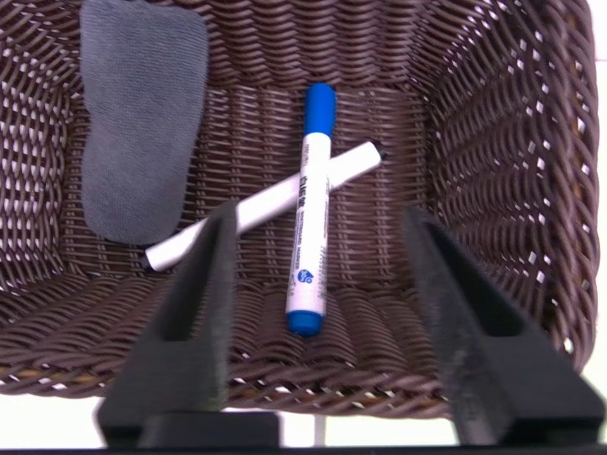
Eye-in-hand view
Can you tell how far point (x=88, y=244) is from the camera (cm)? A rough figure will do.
25 cm
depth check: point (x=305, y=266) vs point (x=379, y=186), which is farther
point (x=379, y=186)
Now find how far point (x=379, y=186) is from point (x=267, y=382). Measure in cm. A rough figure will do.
15 cm
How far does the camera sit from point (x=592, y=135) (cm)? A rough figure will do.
16 cm
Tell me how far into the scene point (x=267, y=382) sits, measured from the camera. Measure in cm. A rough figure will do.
15 cm
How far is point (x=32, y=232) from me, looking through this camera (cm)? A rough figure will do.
23 cm
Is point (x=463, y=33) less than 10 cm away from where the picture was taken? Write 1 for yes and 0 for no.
0
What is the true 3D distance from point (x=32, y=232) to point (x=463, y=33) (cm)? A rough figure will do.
26 cm
